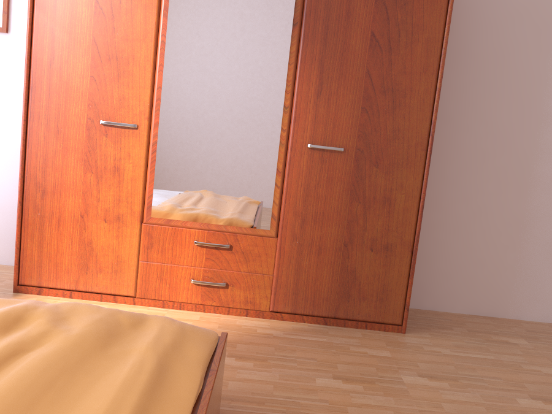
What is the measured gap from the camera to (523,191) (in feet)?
10.4

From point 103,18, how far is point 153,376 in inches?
75.1

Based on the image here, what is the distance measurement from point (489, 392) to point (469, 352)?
438mm

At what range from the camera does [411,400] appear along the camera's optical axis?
2.07 meters

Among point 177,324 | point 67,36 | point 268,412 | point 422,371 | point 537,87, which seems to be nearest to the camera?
point 177,324

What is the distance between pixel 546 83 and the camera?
10.1ft

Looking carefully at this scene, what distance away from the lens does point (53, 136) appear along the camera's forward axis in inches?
106

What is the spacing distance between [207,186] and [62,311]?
1.17 metres

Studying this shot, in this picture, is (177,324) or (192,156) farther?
(192,156)

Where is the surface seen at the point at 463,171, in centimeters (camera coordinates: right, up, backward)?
(110, 21, -315)

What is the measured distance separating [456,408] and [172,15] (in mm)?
2121

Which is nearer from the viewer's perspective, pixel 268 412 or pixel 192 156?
pixel 268 412

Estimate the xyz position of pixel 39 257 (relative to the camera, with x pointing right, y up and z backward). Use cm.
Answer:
(-119, -26, -277)

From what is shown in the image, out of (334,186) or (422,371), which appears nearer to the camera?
(422,371)

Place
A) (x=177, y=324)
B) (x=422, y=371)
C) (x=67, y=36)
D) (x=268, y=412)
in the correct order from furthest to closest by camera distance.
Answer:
(x=67, y=36), (x=422, y=371), (x=268, y=412), (x=177, y=324)

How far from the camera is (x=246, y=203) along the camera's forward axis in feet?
8.91

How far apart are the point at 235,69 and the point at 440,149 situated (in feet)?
4.26

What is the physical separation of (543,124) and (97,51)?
2469 mm

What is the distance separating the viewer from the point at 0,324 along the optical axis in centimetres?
150

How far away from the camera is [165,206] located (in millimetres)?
2724

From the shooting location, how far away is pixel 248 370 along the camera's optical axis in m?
2.18

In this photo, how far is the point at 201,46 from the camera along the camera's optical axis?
8.59ft

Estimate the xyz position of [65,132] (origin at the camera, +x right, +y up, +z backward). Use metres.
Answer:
(-1.03, 0.37, -2.68)
